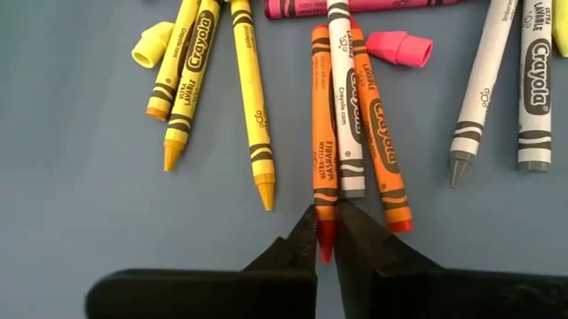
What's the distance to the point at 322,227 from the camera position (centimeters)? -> 8.9cm
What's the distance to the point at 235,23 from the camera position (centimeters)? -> 11.9cm
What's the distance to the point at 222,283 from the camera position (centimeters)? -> 3.4cm
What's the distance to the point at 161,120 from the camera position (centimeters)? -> 12.0cm
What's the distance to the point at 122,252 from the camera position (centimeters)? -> 11.7cm
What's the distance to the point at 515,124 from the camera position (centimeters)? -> 10.3cm
